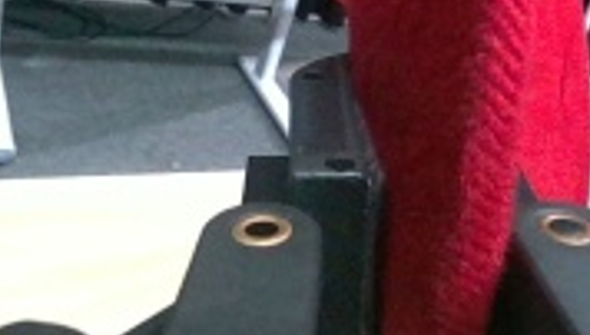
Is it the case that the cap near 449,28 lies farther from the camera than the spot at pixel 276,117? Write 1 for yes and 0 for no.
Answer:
0
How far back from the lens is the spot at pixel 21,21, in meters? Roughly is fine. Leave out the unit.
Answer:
1.97
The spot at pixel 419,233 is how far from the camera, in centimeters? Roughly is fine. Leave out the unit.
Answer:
8
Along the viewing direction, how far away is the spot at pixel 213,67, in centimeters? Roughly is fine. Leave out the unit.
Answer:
207
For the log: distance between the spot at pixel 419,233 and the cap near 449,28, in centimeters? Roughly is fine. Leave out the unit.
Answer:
2
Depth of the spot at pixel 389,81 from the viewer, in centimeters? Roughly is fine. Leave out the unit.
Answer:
8
